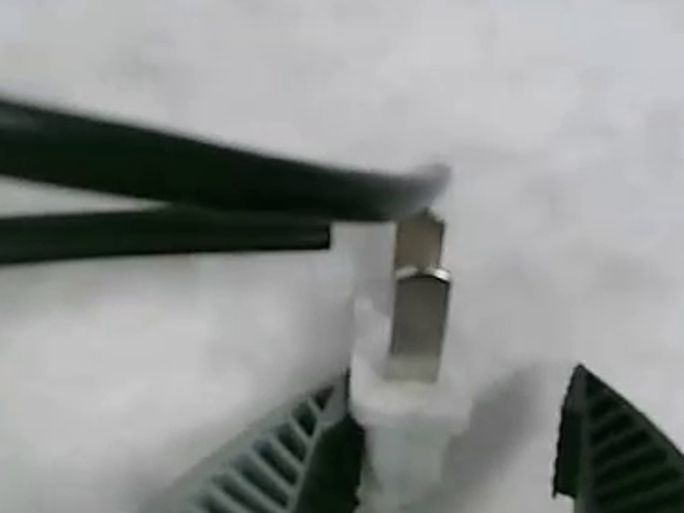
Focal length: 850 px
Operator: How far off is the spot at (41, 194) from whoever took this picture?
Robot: 10.1 cm
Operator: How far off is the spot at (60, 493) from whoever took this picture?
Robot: 12.2 cm
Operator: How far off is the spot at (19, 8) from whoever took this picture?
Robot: 9.0 cm
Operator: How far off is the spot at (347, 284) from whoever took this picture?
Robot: 11.9 cm
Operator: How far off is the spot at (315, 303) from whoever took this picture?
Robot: 11.8 cm
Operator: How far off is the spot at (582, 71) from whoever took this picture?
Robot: 11.0 cm
